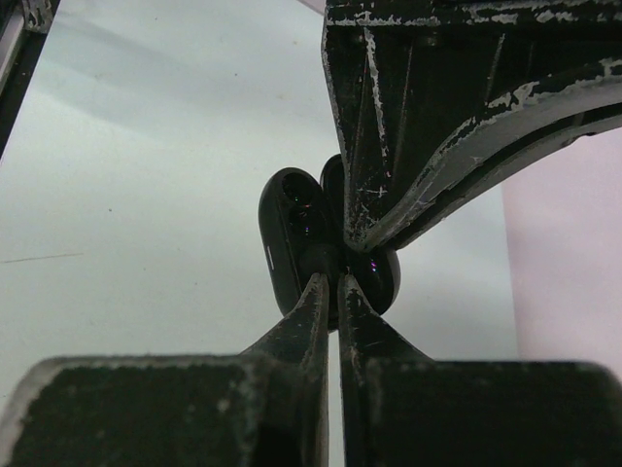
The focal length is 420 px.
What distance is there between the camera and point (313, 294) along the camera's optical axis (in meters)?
0.12

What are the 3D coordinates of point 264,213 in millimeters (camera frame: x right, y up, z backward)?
(-18, 8, -169)

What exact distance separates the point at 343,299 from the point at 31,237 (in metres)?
0.32

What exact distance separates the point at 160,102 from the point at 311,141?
0.18 metres

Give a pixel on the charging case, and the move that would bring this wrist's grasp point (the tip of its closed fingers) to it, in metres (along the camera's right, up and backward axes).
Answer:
(290, 229), offset (-0.016, 0.019, -0.009)

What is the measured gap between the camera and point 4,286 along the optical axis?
32.5 cm

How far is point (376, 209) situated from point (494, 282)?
610 mm

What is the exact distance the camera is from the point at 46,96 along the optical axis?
0.38 meters

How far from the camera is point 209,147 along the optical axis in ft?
1.48

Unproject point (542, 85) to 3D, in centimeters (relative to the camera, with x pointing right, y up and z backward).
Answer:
(4.2, 2.7, -7.4)

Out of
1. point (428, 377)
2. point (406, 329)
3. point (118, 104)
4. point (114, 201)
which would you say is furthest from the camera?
point (406, 329)

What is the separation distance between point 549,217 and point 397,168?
673 millimetres

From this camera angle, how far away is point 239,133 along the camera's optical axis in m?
0.48

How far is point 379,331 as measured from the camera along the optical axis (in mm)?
91

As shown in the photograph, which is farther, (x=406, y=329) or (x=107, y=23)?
(x=406, y=329)

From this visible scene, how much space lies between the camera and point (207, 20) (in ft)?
1.62

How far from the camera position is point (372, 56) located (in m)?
0.11

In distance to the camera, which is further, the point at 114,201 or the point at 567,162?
the point at 567,162
